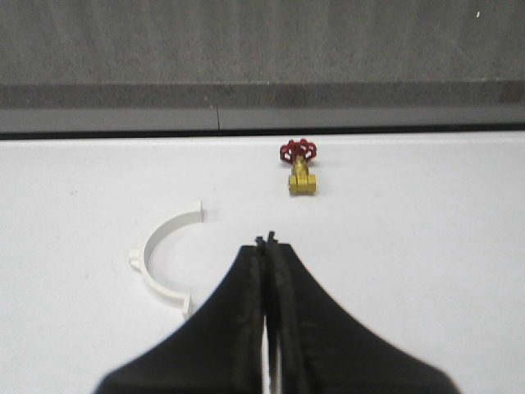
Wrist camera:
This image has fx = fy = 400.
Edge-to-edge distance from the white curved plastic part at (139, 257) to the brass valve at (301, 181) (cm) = 11.3
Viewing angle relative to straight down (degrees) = 45
